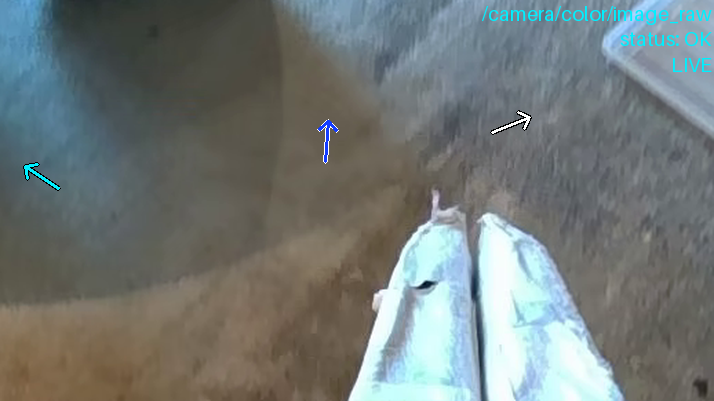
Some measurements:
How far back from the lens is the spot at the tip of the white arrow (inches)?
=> 34.1
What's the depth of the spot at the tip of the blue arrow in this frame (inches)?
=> 34.3
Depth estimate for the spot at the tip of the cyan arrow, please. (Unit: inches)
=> 33.9
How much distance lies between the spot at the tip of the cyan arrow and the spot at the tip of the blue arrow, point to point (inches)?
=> 11.4
